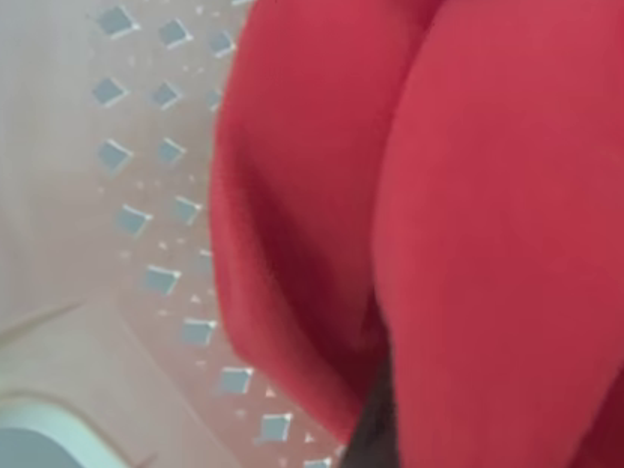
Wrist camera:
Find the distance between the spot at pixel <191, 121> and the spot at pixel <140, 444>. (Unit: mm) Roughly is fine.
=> Around 94 mm, point to point.
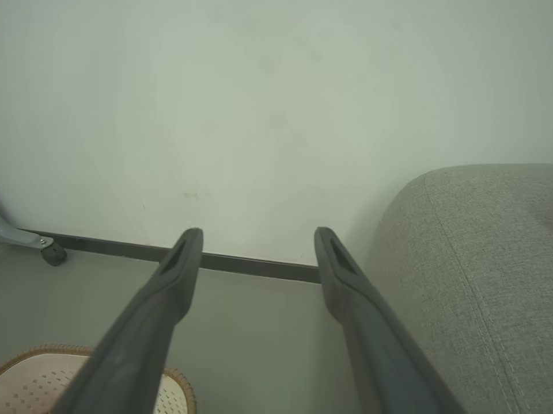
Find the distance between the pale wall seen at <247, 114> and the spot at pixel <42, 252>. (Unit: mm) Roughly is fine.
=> Around 668 mm, point to point.
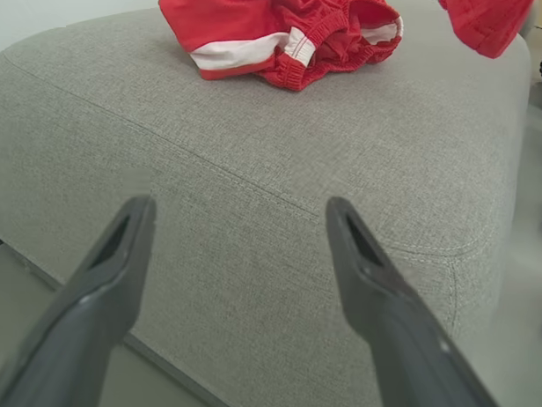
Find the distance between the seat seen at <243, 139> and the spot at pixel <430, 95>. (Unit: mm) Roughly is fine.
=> Around 227 mm, point to point.
